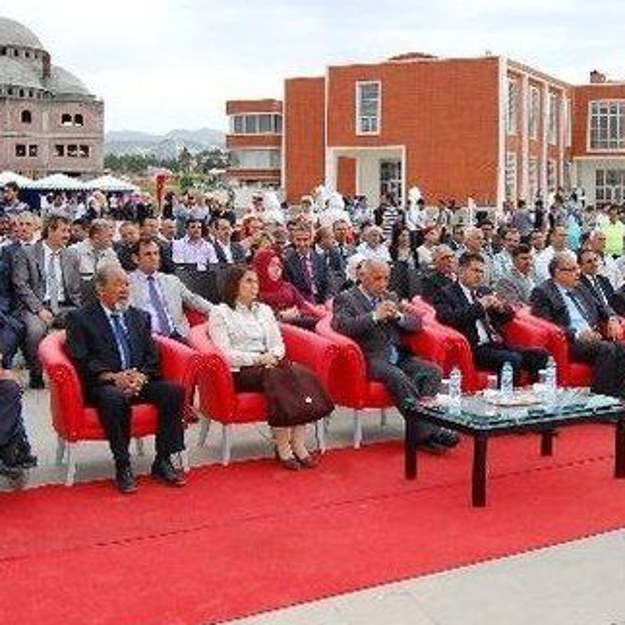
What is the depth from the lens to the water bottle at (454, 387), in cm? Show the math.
Edge pixels: (453, 367), (456, 407)
Real span across the view ~ 24.4 cm
Span in the image = sqrt((456 - 453)**2 + (407 - 367)**2) = 40 px
Focal length ~ 1060 px
Distance from the camera = focal length * real span / span in the image = 1060 * 24.4 / 40 = 646.6 cm
